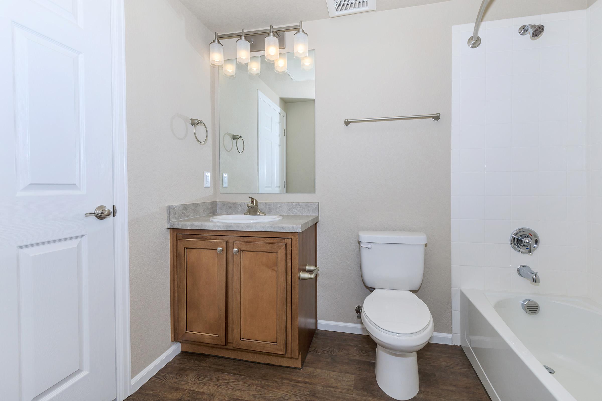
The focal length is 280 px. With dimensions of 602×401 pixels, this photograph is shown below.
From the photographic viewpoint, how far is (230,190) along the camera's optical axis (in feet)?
7.52

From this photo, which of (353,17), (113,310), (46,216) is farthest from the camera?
(353,17)

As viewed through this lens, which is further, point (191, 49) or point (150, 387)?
point (191, 49)

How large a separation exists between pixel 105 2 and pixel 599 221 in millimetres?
2856

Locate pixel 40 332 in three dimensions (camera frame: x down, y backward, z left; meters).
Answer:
(0.51, -1.09, 1.00)

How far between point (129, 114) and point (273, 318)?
134 centimetres

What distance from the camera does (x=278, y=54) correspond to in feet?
6.95

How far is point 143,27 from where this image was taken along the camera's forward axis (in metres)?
1.54

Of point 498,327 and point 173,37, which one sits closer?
point 498,327

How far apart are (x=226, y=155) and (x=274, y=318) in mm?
1303

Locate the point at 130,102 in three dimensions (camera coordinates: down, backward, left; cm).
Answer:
(-50, -145, 87)

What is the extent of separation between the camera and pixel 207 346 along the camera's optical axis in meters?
1.79

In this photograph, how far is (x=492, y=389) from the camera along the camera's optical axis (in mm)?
1411

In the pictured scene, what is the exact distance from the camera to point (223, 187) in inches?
90.4

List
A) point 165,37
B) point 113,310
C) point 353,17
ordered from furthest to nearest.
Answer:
point 353,17
point 165,37
point 113,310

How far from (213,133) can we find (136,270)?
120 cm

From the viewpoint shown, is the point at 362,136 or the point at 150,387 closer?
the point at 150,387

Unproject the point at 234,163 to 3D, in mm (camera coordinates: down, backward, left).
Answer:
(-296, -2277, 538)

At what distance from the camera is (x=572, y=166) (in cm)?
174

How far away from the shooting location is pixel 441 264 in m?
1.96

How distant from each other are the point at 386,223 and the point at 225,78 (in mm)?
1694

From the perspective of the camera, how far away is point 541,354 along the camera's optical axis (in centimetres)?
161

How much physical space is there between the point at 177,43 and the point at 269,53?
61 centimetres
